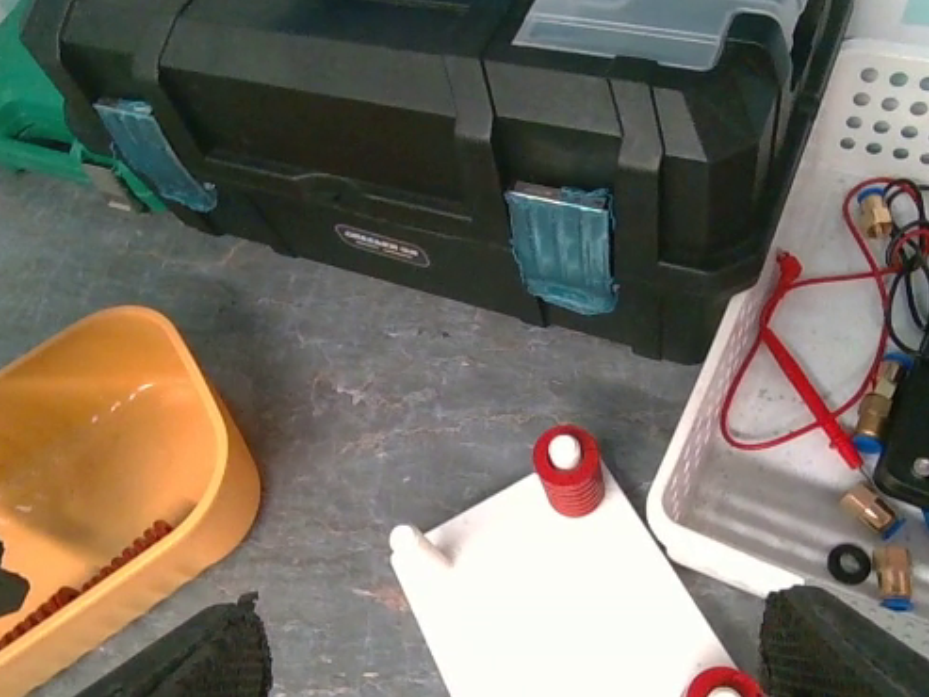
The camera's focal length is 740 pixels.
1. Is the white basket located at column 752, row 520 left or right of the robot hand?
right
2. Would the hand remain short of the white basket following a 4.1 inches forward move along its axis? (Y/N)
Y
